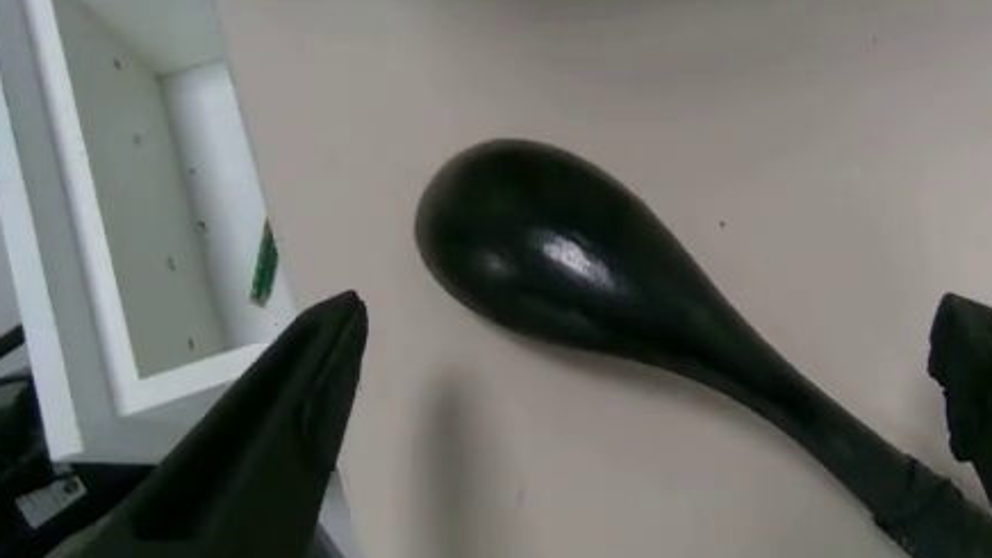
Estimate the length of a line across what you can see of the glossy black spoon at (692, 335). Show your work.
Real size ≈ 13.4 cm
Endpoints: (434, 178), (990, 517)
Size in the image = √((990 - 434)² + (517 - 178)²) = 651 px
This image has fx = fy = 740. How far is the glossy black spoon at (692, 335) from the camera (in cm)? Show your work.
Depth = focal length · real size / size in the image = 740 · 13.4 / 651 = 15.2 cm
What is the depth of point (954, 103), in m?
0.177
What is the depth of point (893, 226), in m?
0.169
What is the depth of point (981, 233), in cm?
17.0
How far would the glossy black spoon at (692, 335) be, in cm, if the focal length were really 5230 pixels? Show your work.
Depth = focal length · real size / size in the image = 5230 · 13.4 / 651 = 107.7 cm
